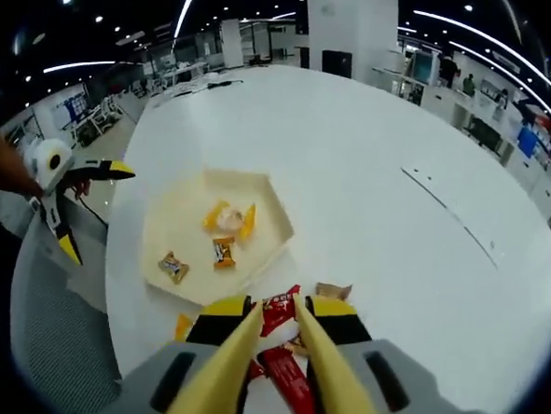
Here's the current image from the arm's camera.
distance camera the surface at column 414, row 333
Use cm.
approximately 14.6 cm

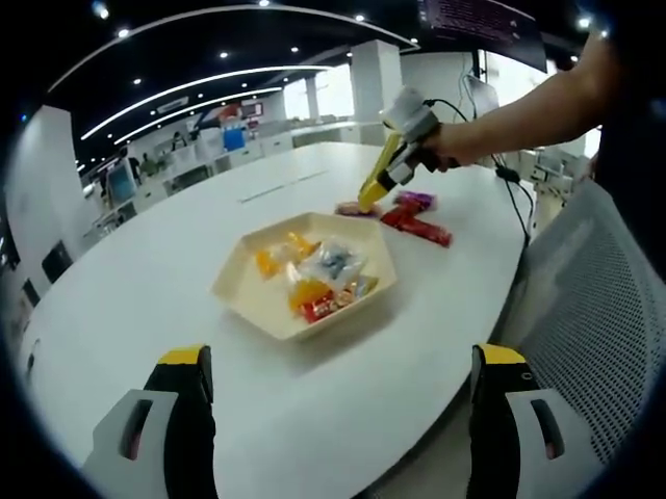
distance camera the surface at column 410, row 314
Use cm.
approximately 20.7 cm

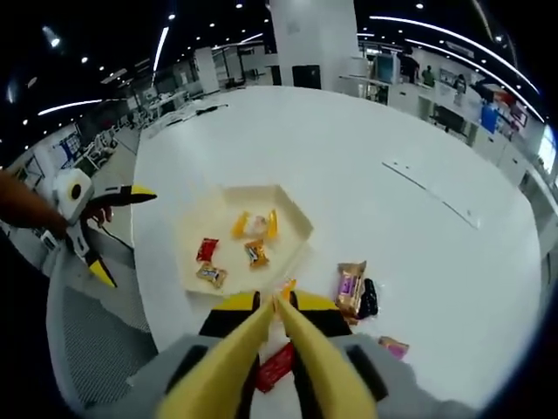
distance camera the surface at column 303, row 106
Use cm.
approximately 74.8 cm

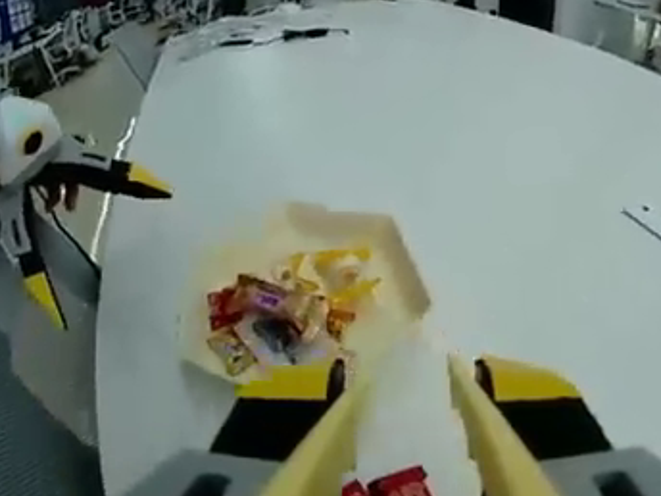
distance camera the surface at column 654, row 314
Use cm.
approximately 27.5 cm

